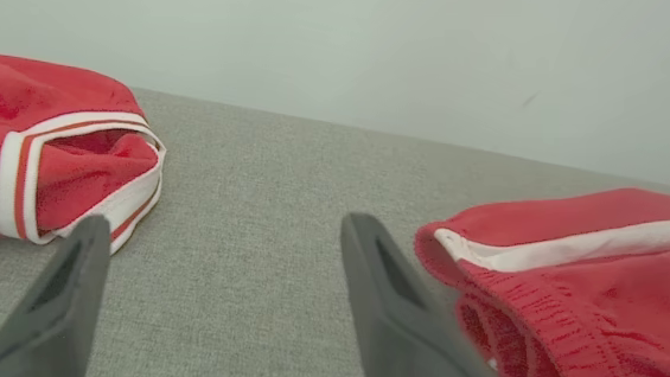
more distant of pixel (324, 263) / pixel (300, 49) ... pixel (300, 49)
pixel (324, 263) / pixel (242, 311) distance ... 56 mm
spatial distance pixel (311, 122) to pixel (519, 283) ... 250 mm
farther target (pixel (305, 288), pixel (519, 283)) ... pixel (305, 288)
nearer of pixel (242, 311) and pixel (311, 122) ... pixel (242, 311)
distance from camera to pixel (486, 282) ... 226 mm
